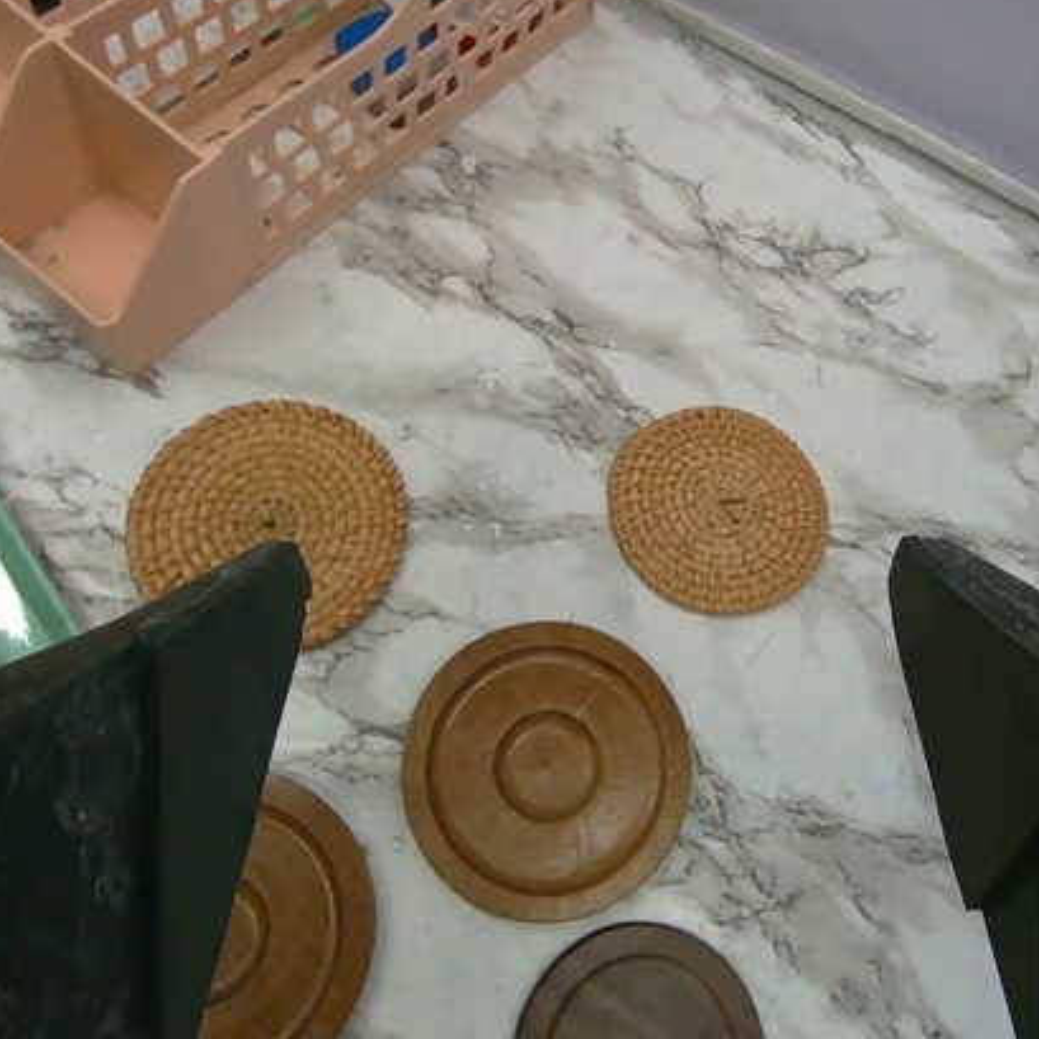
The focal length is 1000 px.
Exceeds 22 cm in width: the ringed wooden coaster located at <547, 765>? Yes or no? no
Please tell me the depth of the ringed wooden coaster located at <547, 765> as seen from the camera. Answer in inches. 14.9 in
